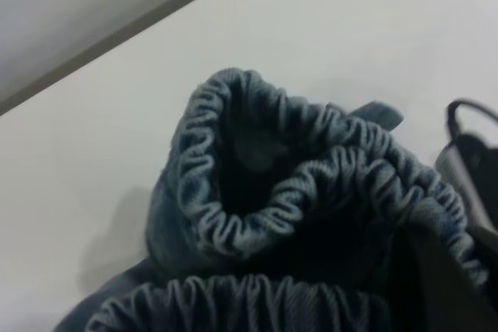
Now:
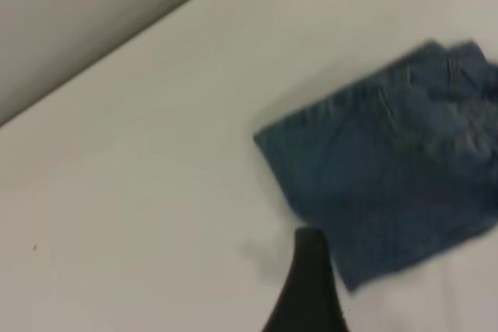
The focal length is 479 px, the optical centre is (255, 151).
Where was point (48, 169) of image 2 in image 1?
out of view
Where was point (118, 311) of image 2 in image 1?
out of view
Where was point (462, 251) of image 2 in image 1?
out of view
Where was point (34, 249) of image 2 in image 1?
out of view
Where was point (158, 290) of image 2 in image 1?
out of view
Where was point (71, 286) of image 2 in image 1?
out of view
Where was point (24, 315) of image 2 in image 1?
out of view
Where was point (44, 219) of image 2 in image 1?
out of view
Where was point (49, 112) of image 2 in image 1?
out of view
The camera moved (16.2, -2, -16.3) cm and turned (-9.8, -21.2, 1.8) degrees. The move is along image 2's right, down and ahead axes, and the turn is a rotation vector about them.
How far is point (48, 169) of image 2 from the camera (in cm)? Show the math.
In image 1: out of view, so can't triangulate
Depth by eye ≈ 54.4 cm
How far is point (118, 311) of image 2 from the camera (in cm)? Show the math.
In image 1: out of view, so can't triangulate
Depth by eye ≈ 48.7 cm
